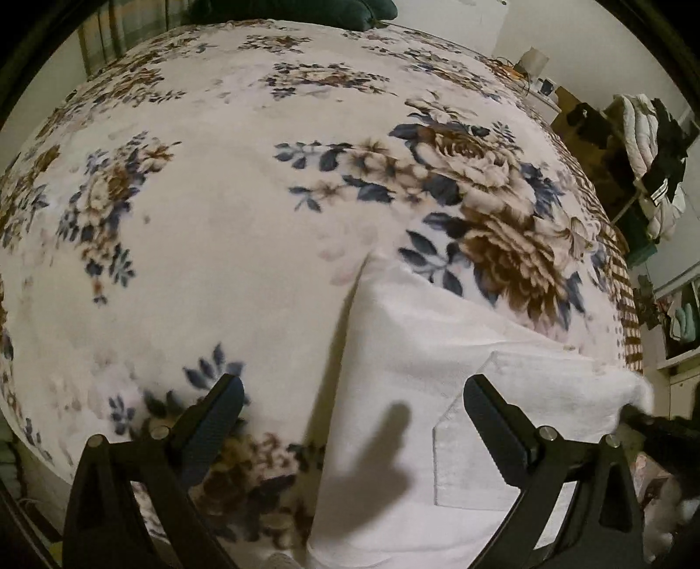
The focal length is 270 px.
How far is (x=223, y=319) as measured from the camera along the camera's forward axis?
18.3 cm

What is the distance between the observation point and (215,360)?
0.578ft

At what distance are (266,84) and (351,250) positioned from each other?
34.8 centimetres

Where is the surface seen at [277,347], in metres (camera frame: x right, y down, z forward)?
(-0.055, 0.036, 0.187)

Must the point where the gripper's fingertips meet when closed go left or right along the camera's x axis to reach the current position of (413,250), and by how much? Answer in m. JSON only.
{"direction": "right", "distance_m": 0.051}

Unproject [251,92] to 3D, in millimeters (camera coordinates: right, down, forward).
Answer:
(-157, -315, 300)

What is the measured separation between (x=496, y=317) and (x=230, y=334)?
0.218 m

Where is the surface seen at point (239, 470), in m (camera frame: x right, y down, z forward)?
(-0.082, 0.124, 0.152)

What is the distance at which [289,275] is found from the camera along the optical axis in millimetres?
199

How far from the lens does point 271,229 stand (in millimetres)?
208

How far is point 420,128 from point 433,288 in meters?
0.247

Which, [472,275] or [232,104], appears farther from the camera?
[232,104]

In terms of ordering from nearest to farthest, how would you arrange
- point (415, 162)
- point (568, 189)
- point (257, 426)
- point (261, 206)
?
point (257, 426)
point (261, 206)
point (415, 162)
point (568, 189)

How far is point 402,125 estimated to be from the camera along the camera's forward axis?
305mm

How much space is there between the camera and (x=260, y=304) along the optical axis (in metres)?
0.190

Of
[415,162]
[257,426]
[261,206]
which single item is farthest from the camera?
[415,162]

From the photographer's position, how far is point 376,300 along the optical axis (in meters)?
0.195

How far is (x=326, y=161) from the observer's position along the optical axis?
25.2 cm

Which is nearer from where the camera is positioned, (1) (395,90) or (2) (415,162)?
(2) (415,162)

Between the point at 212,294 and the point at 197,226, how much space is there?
64 mm

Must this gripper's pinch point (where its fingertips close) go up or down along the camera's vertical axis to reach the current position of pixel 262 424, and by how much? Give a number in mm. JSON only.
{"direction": "down", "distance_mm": 56}

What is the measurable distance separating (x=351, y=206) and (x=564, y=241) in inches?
11.27

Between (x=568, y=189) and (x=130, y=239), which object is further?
(x=568, y=189)

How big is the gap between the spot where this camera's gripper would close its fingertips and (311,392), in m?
0.069

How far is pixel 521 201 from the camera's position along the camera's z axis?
0.285 metres

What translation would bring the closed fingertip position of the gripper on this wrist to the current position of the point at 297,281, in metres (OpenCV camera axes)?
(-0.042, -0.047, 0.068)

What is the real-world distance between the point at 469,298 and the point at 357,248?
104mm
